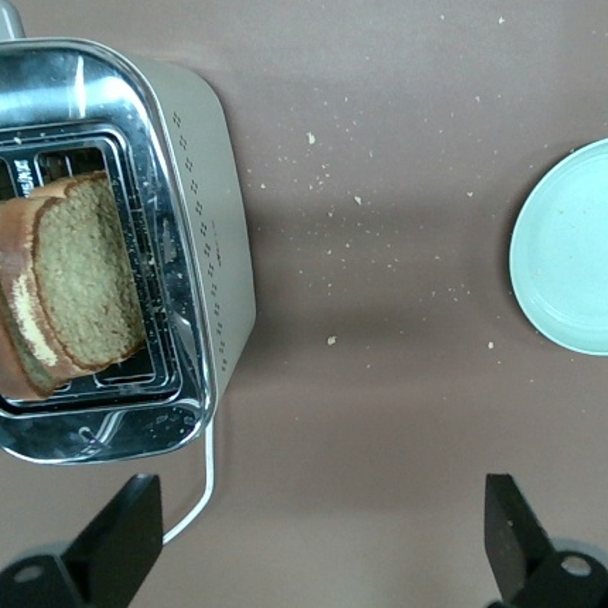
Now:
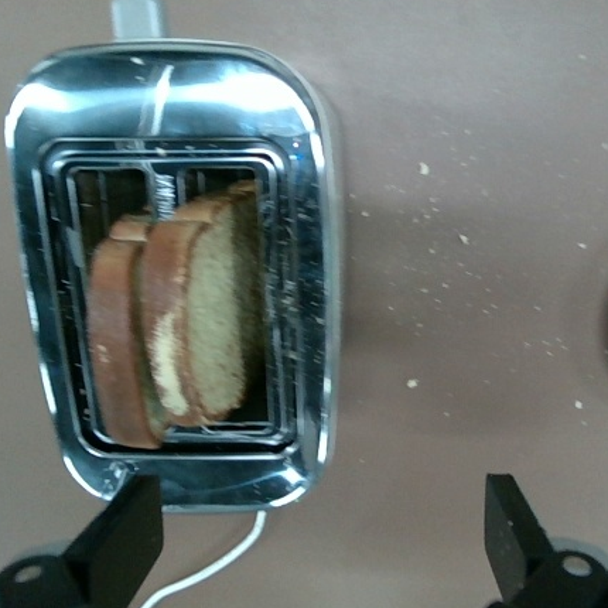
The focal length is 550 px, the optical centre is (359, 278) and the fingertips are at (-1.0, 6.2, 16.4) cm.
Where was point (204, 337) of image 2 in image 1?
[68, 297]
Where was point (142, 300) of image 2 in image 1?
out of view
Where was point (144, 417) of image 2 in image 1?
[24, 371]
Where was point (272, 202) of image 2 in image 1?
[120, 175]
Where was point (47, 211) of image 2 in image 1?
out of view
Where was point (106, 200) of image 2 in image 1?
out of view
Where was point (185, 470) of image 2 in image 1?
[86, 421]
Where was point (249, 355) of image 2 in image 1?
[133, 316]
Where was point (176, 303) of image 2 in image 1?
[27, 266]
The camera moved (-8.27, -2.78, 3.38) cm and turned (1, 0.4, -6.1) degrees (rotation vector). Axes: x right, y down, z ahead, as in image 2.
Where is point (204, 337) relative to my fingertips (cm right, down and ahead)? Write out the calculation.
Same point in image 1: (68, 297)
Lens distortion: small
With the camera's turn undone = (68, 297) rotated by (-1, -0.4, 6.1) degrees = (62, 275)
Shift in x = 62 - 204 = -142 px
Pixels from centre = 62 - 359 = -297 px
Depth = (focal length * move right - pixels from centre * move ahead) / shift = (550 * (-8.27) - (-297) * 3.38) / (-142) = (-4548.5 - (-1003.86)) / (-142) = -3544.64 / (-142) = 25.0 cm
Right of the camera = (x - centre x) * depth / focal length = (204 - 359) * 25.0 / 550 = -7.0 cm
Down from the camera = (y - centre y) * depth / focal length = (337 - 278) * 25.0 / 550 = 2.7 cm
From the fingertips = (right, down, depth) - fingertips = (-7.0, 2.7, 25.0) - (-1.0, 6.2, 16.4) = (-6.0, -3.5, 8.6) cm
Between the fingers? no
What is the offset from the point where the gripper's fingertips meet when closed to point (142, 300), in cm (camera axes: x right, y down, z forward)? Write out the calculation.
Same point in image 1: out of view, so can't triangulate
Depth by eye ≈ 22.1 cm
Right of the camera = (x - centre x) * depth / focal length = (142 - 359) * 22.1 / 550 = -8.7 cm
Down from the camera = (y - centre y) * depth / focal length = (300 - 278) * 22.1 / 550 = 0.9 cm
From the fingertips = (right, down, depth) - fingertips = (-8.7, 0.9, 22.1) - (-1.0, 6.2, 16.4) = (-7.7, -5.3, 5.7) cm
Between the fingers? no
